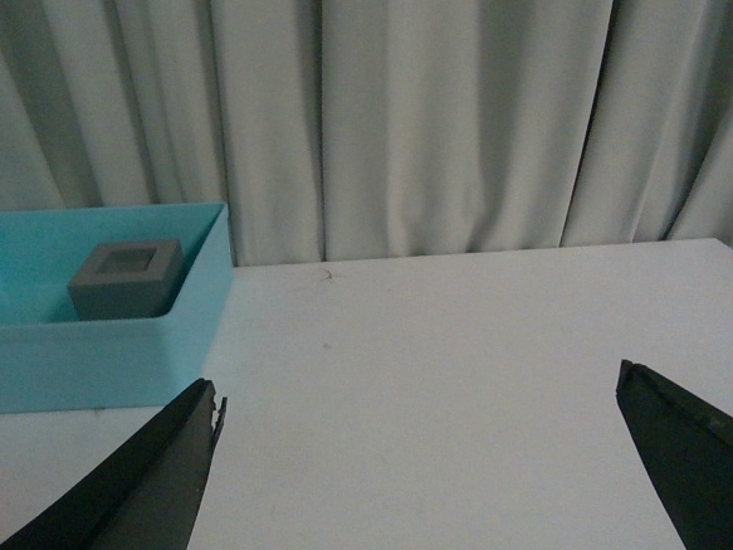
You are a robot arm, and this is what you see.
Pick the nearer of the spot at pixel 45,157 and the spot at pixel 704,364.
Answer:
The spot at pixel 704,364
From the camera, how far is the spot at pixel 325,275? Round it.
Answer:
64 centimetres
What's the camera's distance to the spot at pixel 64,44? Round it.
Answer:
48 centimetres
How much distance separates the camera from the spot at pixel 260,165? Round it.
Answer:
59 centimetres
